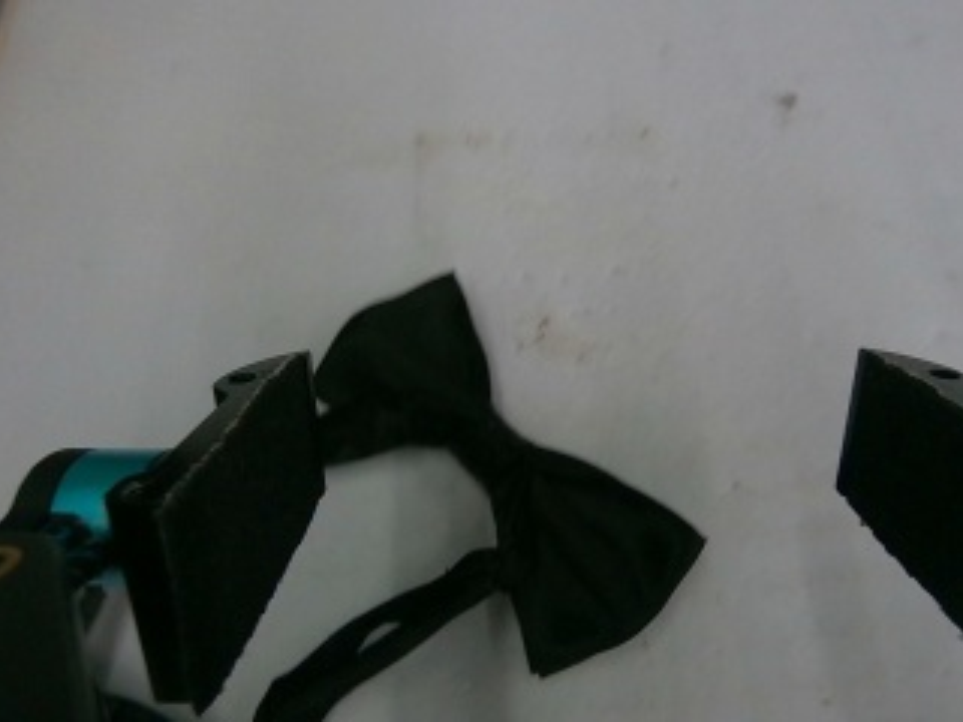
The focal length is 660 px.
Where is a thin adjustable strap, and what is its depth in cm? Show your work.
Location: (353, 654)
Edges: (361, 617), (394, 660)
Apparent size = √((394 − 361)² + (660 − 617)²) = 54 px
Physical size ≈ 1.2 cm
Distance = focal length × physical size ÷ apparent size = 660 × 1.2 ÷ 54 = 14.7 cm
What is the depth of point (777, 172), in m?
0.201
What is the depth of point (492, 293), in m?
0.184
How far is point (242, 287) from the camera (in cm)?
18.4
